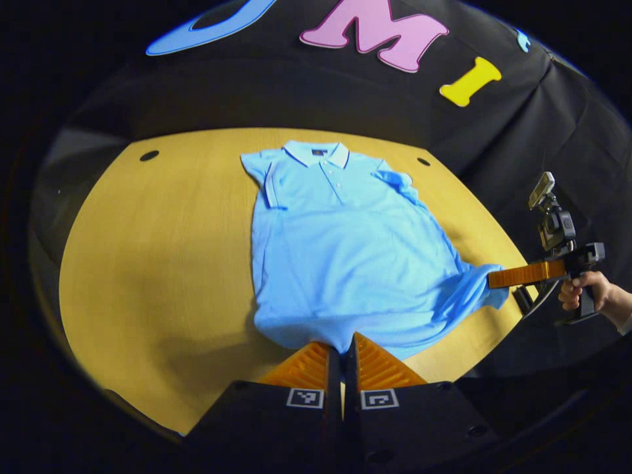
The vector from point (341,201) to the shirt seen at (346,250) has a length of 12.7 cm.
The vector from point (395,211) to point (239,216) has a length of 29.7 cm.
The vector from point (279,212) to point (241,143) has a length of 28.9 cm.
The vector from point (276,195) to point (376,376) has a length of 33.0 cm.
Point (241,143) is at a depth of 46.0 cm.
The estimated depth of the shirt seen at (346,250) from the camera is 30.6 cm.
